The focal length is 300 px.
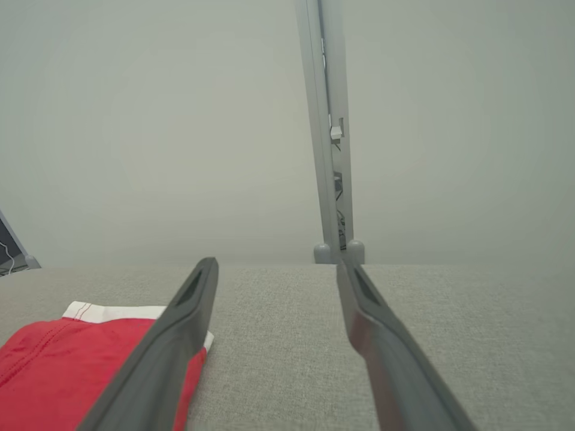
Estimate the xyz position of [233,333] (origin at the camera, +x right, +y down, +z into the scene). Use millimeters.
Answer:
(-52, 112, 271)

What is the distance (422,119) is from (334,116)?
0.153 metres

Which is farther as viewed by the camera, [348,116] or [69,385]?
[348,116]

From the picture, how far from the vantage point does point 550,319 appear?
24.5 cm

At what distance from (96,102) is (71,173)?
21.8 cm

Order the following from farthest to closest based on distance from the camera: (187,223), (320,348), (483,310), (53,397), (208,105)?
(187,223)
(208,105)
(483,310)
(320,348)
(53,397)

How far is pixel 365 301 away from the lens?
0.278 feet

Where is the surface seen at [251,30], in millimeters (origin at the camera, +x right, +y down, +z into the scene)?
(-64, -322, 534)

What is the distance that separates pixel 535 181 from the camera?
53.8 centimetres

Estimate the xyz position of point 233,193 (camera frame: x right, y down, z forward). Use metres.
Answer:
(-0.125, -0.049, 0.670)

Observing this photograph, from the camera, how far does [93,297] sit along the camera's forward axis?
372 millimetres

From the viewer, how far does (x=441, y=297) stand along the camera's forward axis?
0.288 m

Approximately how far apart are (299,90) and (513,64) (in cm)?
33.8

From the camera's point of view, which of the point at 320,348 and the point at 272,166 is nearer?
the point at 320,348

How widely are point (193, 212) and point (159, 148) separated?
0.533 ft

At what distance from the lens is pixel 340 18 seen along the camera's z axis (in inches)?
20.00

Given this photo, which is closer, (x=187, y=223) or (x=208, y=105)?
(x=208, y=105)

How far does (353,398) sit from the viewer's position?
196 millimetres

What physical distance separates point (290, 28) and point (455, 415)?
58.8 cm

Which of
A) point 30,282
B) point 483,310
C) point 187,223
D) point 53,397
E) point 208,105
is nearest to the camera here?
point 53,397

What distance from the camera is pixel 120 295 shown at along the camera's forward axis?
36.9 cm

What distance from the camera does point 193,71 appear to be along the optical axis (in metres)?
0.581

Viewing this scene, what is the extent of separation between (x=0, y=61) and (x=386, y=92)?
853mm
